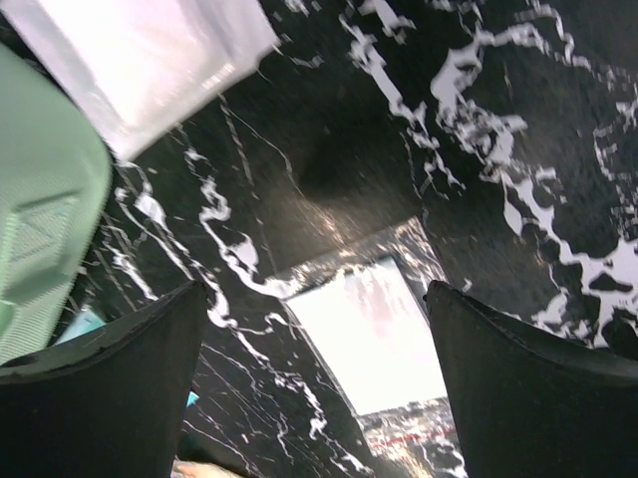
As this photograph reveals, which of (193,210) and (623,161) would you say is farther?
(193,210)

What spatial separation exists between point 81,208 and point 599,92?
0.248 m

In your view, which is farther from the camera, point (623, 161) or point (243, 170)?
point (243, 170)

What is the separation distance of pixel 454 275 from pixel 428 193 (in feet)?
0.146

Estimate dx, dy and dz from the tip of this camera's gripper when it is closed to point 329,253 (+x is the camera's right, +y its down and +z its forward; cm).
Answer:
(0.5, -1.4, 5.8)

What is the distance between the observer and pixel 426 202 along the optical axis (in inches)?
7.28

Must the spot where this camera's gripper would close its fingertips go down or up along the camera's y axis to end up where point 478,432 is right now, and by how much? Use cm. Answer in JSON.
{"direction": "down", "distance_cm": 3.1}

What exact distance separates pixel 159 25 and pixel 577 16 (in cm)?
17.1

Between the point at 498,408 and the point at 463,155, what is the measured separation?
0.375 ft

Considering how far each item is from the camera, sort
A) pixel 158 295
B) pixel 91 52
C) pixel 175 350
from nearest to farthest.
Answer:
pixel 175 350
pixel 91 52
pixel 158 295

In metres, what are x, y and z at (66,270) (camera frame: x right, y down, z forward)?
(-0.153, 0.016, 0.230)

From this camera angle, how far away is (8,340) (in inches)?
8.16

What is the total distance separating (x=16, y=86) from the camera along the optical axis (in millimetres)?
184

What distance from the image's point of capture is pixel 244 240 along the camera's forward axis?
21.8 centimetres

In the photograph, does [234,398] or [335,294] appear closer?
[335,294]

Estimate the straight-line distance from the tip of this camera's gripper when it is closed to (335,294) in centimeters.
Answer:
6.5

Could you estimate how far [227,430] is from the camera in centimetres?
28.8

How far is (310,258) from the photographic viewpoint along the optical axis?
8.32 inches

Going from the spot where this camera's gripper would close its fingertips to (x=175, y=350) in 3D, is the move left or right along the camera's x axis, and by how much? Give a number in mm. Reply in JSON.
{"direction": "left", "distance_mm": 43}

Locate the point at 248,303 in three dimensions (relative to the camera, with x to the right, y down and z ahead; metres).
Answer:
(-0.045, 0.036, 0.235)

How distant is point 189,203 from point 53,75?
0.095 m

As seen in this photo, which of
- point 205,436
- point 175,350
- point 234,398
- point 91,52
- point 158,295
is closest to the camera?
point 175,350

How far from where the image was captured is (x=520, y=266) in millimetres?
186

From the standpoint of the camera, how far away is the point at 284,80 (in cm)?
17.8

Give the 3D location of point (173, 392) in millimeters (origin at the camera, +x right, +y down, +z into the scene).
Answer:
(-44, 45, 116)

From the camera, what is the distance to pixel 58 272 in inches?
8.69
